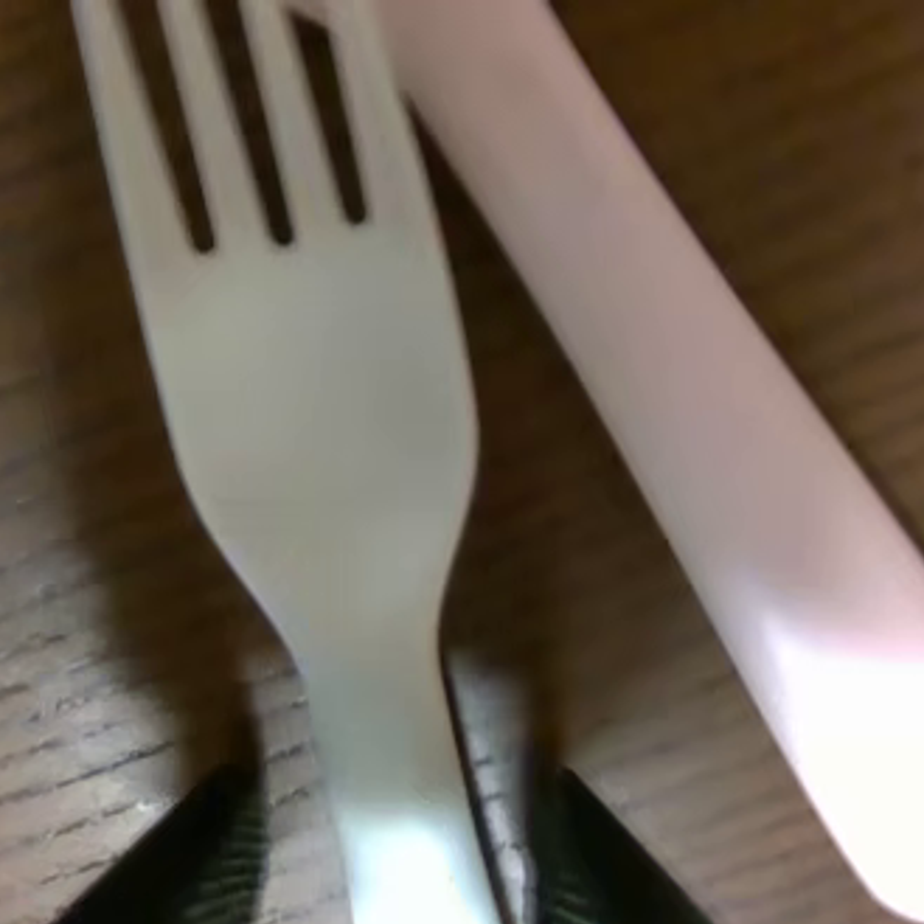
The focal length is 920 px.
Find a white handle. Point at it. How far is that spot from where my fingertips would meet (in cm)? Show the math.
Where the fingertips would meet: at (388, 836), depth ≈ 9.5 cm
White handle: at (900, 726), depth ≈ 9.3 cm
Ahead = object depth − fingertip depth = 9.3 − 9.5 = -0.2 cm
Right of the fingertips ≈ 5.2 cm
Down from the fingertips ≈ -1.2 cm
Distance = √(ahead² + right² + down²) = √((-0.2)² + 5.2² + (-1.2)²) = 5.3 cm
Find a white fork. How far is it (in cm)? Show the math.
Pixel: (301, 332)
Edge pixels: (207, 526), (472, 463)
Span in pixels = √((472 − 207)² + (526 − 463)²) = 272 px
Physical span ≈ 2.5 cm
Depth = focal length × physical span ÷ span in pixels = 920 × 2.5 ÷ 272 = 8.5 cm
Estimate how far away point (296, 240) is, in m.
0.076
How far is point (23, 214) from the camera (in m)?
0.077
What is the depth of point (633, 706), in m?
0.095
